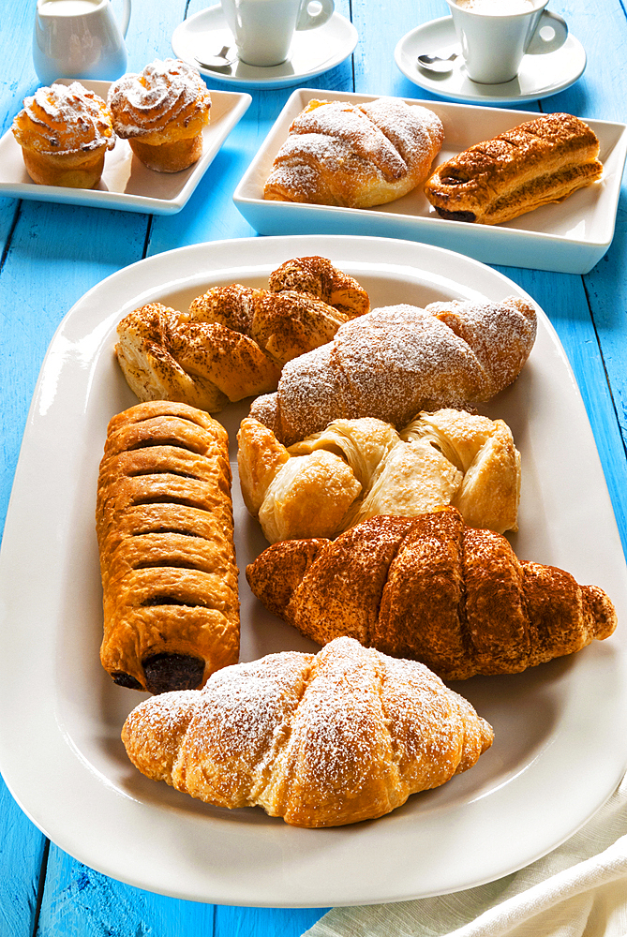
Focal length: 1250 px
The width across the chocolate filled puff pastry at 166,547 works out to 5.4 cm.
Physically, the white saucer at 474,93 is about 12.9 cm in length.
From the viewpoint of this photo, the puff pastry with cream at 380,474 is 53.0 cm away.
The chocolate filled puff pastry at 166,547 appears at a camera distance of 50.1 cm.
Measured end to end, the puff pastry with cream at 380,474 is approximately 11.8 cm.
